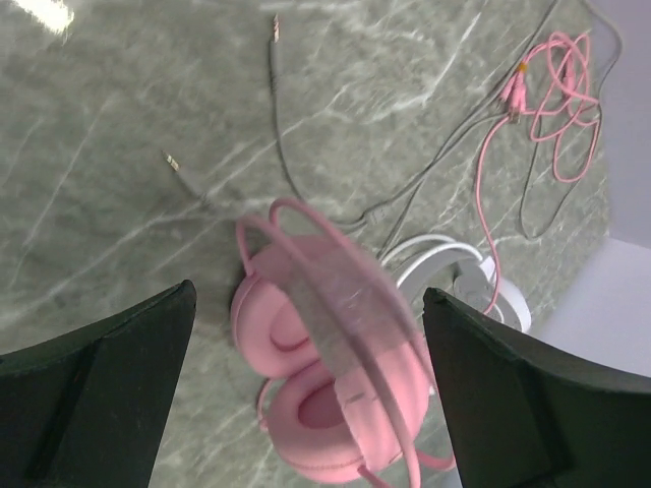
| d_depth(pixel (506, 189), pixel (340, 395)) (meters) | 0.336 |
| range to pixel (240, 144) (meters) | 0.276 |
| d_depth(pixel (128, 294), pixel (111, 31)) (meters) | 0.058 |
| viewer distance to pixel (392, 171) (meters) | 0.375 |
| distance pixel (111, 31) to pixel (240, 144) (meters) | 0.097 |
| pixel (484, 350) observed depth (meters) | 0.094 |
